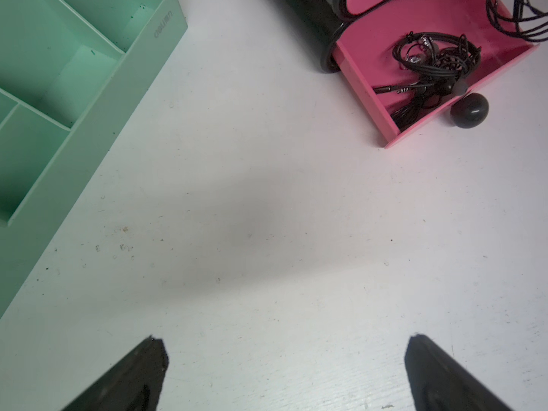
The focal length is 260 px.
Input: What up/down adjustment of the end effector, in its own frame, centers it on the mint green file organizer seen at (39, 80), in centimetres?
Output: up by 7.7 cm
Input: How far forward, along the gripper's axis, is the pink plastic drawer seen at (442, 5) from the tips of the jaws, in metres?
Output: about 0.286 m
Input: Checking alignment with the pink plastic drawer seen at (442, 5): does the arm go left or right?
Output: right
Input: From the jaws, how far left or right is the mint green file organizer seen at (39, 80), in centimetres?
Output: left by 22.0 cm
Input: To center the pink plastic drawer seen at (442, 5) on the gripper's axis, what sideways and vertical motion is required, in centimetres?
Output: right by 17.4 cm / up by 14.4 cm
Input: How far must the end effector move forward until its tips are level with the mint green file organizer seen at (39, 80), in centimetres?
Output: about 18.6 cm
